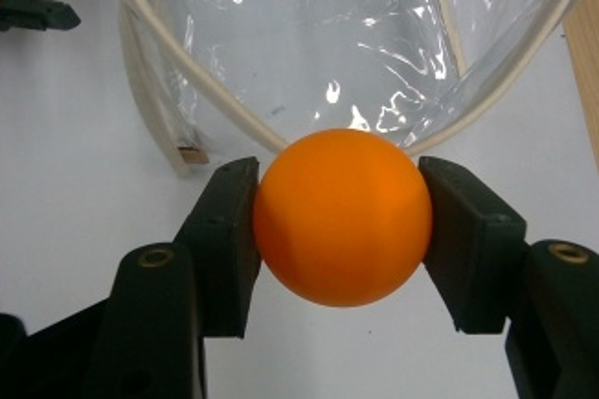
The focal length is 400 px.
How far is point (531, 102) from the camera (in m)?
0.32
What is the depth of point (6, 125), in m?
0.33
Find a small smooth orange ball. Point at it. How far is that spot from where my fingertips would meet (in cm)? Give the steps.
Where the fingertips would meet: pixel (341, 229), depth ≈ 11.2 cm
Small smooth orange ball: pixel (342, 217), depth ≈ 8.7 cm
Ahead = object depth - fingertip depth = 8.7 - 11.2 = -2.5 cm
Right of the fingertips ≈ -0.2 cm
Down from the fingertips ≈ -0.4 cm
Straight-line distance = √(ahead² + right² + down²) = √((-2.5)² + (-0.2)² + (-0.4)²) = 2.5 cm
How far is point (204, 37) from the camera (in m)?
0.34
